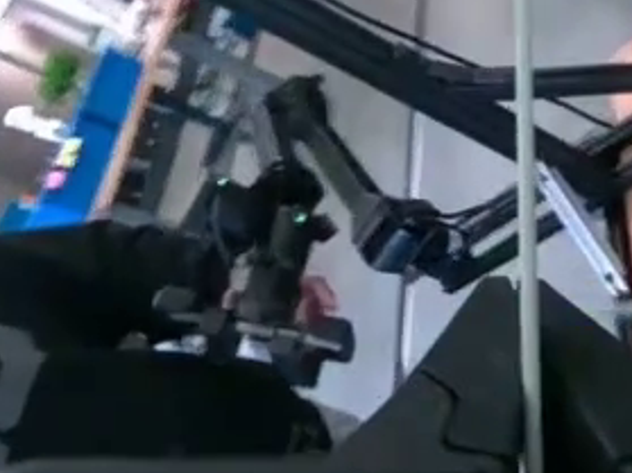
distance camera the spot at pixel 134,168 13.1ft
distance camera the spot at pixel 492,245 2.9ft
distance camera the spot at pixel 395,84 2.1ft
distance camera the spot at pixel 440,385 0.2ft
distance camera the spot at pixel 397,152 10.7ft
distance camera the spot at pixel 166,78 14.5ft
